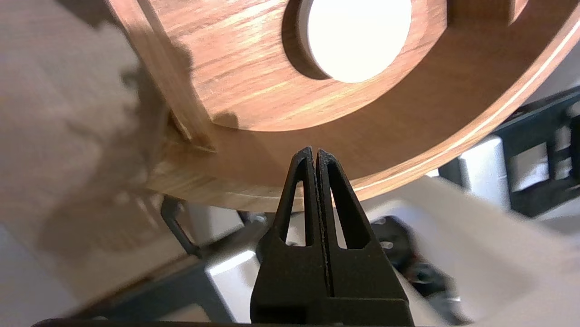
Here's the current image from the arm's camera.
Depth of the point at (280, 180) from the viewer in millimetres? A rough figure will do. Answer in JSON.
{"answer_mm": 203}
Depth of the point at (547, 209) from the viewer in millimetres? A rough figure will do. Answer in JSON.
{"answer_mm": 410}
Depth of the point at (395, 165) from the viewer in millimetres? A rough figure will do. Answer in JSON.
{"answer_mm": 212}
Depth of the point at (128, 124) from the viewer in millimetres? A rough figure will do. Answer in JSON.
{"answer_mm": 705}
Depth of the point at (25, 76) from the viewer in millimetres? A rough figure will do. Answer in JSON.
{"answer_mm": 614}
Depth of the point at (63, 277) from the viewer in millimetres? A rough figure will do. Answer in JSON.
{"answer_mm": 818}
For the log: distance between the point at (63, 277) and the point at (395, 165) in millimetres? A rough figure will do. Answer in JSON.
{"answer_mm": 983}
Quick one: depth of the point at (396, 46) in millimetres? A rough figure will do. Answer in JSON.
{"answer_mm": 218}
